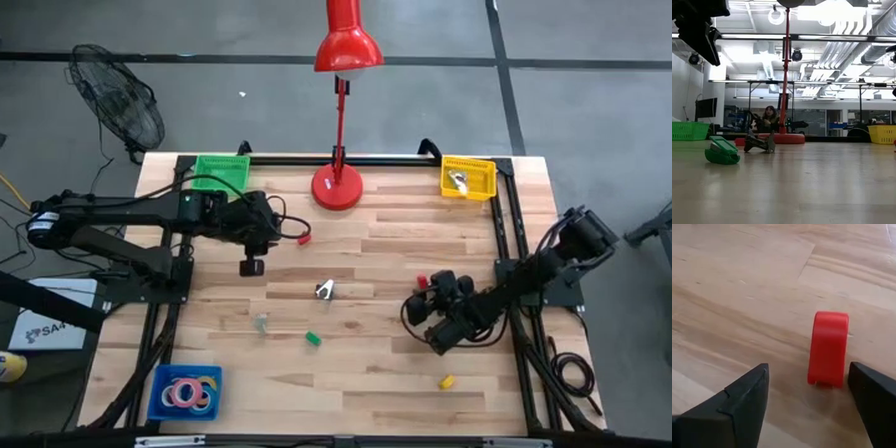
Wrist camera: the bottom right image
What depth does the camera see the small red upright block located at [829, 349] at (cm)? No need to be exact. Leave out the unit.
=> 9
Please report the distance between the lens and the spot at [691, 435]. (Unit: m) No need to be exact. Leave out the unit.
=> 0.04
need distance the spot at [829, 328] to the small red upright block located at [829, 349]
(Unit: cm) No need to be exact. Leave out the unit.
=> 1
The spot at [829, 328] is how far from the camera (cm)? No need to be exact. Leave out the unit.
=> 9
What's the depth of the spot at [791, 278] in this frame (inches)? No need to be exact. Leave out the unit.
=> 5
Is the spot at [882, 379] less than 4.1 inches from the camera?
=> Yes.
